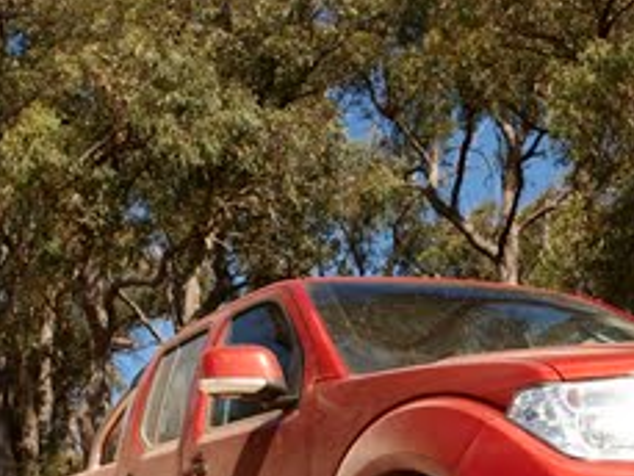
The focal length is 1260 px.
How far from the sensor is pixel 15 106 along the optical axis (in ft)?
76.8

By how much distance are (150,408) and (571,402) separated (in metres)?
2.91

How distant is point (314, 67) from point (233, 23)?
1.56 metres

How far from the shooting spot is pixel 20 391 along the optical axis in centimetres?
3010

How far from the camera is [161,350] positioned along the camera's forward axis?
5.85m

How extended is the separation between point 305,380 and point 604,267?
601 inches

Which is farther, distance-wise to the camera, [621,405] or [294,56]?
[294,56]

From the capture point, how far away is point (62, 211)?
860 inches

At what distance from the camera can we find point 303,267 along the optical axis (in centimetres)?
2306

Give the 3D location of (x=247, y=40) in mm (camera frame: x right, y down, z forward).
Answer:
(-1139, -3371, 22477)

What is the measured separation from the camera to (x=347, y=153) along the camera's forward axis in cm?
2223

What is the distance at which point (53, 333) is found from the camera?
31.0 m

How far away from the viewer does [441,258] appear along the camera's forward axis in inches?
1109

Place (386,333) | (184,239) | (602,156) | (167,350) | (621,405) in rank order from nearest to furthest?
1. (621,405)
2. (386,333)
3. (167,350)
4. (602,156)
5. (184,239)

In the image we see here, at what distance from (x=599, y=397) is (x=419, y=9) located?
20.8m

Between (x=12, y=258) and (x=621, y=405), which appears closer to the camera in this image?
(x=621, y=405)

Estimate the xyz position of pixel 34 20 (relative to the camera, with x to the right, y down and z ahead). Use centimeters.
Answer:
(-477, -368, 2302)

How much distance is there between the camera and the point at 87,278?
23890 millimetres

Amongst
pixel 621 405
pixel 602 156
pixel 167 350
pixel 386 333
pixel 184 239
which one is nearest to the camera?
pixel 621 405

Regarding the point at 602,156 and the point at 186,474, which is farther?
the point at 602,156

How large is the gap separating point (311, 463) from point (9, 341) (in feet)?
79.9

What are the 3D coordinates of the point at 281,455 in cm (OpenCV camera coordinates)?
(-12, 72, 416)

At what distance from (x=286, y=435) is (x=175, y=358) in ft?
5.14
